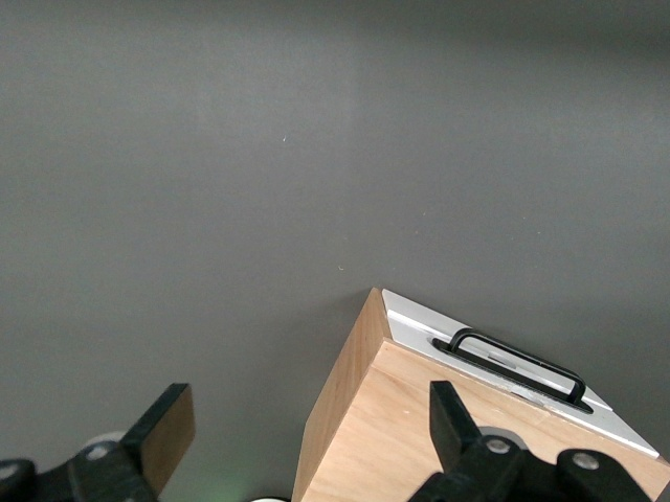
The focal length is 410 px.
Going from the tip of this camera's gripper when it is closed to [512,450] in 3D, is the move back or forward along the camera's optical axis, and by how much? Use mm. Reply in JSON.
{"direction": "back", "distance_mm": 61}

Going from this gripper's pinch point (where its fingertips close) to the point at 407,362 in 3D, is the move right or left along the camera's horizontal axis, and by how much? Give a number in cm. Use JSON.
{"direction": "right", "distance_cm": 8.1}

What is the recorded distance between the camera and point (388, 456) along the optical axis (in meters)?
0.431

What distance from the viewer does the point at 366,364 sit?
429mm

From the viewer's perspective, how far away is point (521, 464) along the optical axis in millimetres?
100

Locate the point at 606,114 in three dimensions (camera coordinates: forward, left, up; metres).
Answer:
(0.561, -0.374, 0.197)

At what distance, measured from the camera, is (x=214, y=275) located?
0.618 meters

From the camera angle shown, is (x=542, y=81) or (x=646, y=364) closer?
(x=542, y=81)

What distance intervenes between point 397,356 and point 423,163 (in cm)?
29.6

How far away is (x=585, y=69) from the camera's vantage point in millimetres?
552

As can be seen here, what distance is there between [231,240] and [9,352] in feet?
1.361

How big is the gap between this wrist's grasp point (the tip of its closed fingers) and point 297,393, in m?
0.511

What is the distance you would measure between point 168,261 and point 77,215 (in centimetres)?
15.1

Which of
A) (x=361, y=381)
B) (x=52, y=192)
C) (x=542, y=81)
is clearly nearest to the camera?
(x=361, y=381)

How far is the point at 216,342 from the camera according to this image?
636 mm

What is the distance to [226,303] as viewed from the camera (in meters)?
0.625

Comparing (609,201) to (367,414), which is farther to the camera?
(609,201)

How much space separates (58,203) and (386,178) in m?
0.493

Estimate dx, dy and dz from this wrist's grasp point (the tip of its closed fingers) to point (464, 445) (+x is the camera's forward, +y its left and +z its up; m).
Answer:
(-0.051, -0.046, 0.009)

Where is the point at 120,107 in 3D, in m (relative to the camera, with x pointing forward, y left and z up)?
(0.579, 0.313, 0.214)

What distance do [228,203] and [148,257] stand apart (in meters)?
0.152

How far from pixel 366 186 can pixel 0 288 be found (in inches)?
23.33

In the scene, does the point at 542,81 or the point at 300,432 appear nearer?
the point at 542,81

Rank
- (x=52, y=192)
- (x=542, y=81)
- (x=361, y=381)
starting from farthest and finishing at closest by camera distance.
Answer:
(x=52, y=192) → (x=542, y=81) → (x=361, y=381)

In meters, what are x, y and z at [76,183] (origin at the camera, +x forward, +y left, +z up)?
(0.599, 0.389, 0.107)

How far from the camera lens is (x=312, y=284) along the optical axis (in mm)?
616

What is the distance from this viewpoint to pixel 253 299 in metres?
0.622
